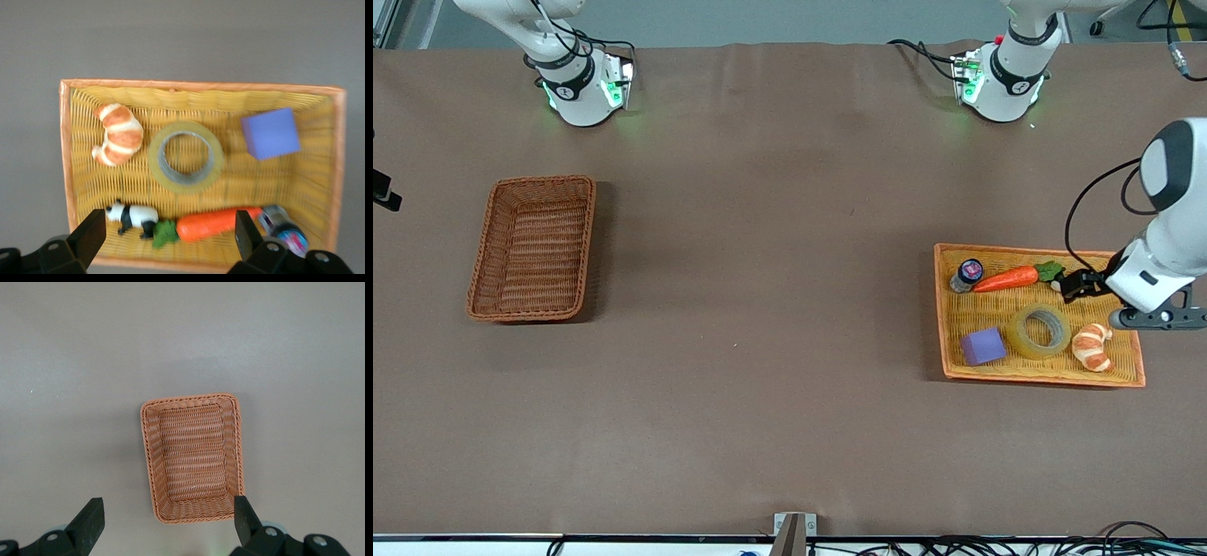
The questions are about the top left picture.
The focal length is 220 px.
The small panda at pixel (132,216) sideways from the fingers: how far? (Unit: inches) 3.0 to the left
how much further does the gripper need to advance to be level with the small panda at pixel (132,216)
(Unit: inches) 7.6
